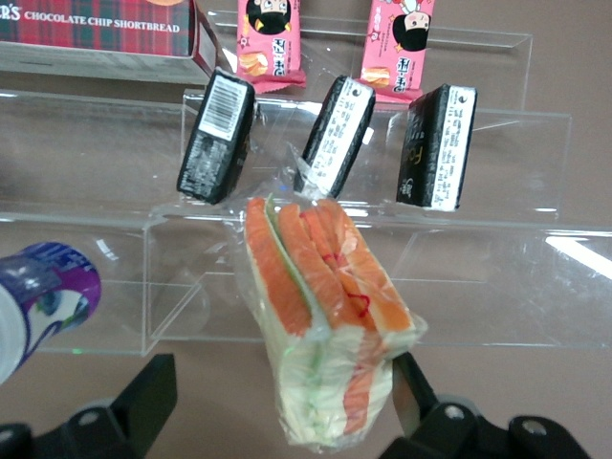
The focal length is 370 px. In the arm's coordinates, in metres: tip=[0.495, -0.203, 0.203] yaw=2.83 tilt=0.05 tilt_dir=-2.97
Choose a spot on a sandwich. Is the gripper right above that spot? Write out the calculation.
Sandwich: pixel (325, 320)
Going straight down, the gripper lands at: (287, 356)
Offset right in the image ~ 0.014 m
Offset up in the image ~ 0.025 m
Image right, in the arm's axes = (cos(yaw), sin(yaw)) = (cos(2.83), sin(2.83)) = (-0.952, 0.307)
Image up, in the arm's axes = (-sin(yaw), cos(yaw)) = (-0.307, -0.952)
Move = offset right * image right + offset up * image up = 0.014 * (-0.952, 0.307) + 0.025 * (-0.307, -0.952) = (-0.021, -0.020) m
New position = tip + move = (0.495, -0.203) + (-0.021, -0.020) = (0.474, -0.223) m
Distance to move = sqrt((-0.021)**2 + (-0.020)**2) = 0.029 m
Lined up (within 0.02 m)? 0.029 >= 0.02, so no
